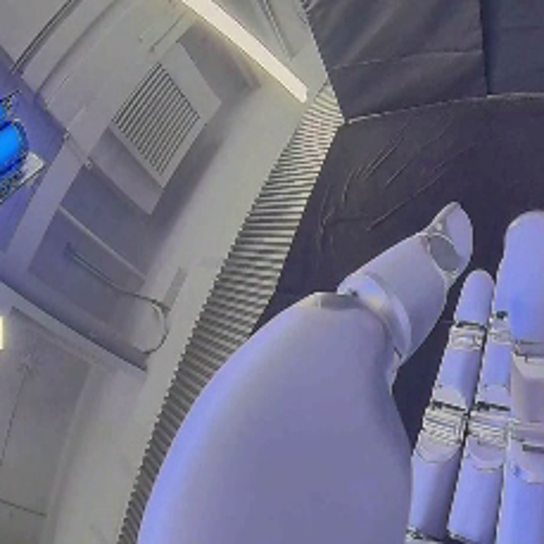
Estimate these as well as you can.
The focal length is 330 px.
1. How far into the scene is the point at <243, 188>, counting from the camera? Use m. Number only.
1.878
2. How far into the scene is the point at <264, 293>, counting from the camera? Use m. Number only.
1.331
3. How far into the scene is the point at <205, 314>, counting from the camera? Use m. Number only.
1.616
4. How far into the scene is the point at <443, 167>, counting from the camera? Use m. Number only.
0.951
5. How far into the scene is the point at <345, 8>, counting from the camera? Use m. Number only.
1.115
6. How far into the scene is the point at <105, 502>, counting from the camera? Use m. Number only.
1.623
